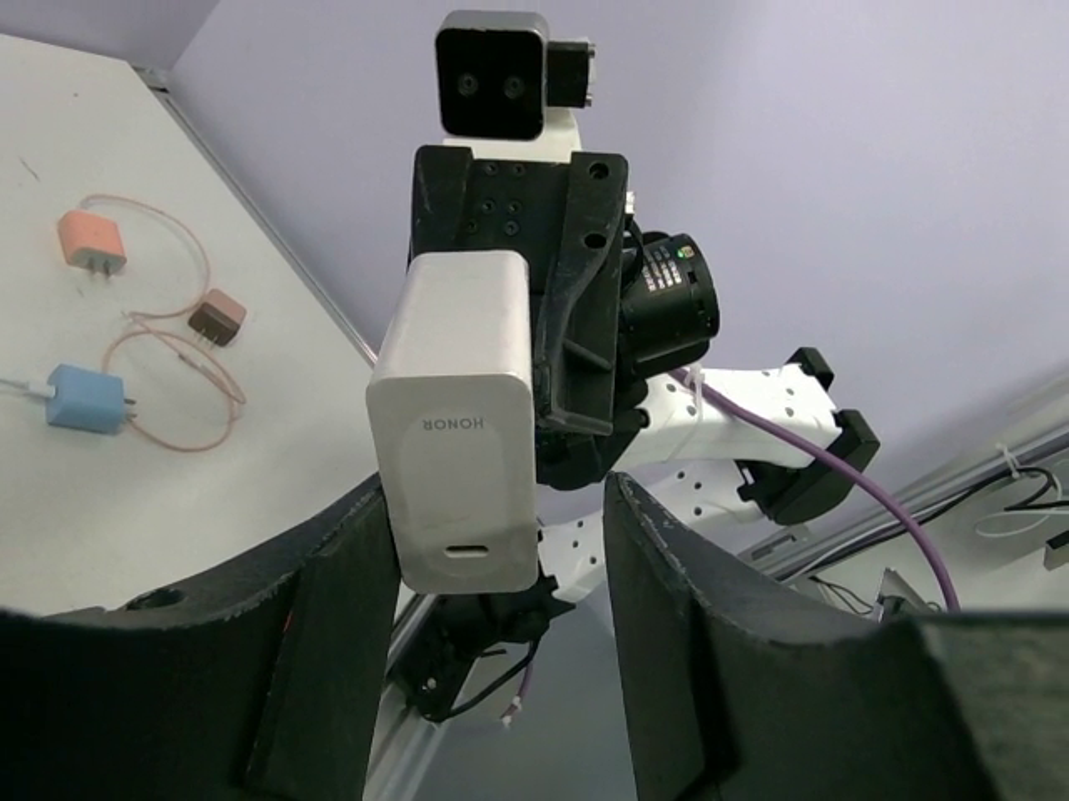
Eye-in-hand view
longest extent of the adapter @ (451, 399): 7.7 centimetres
the adapter @ (451, 399) grasp width: 3.0 centimetres
the adapter @ (451, 399) depth: 11.6 centimetres
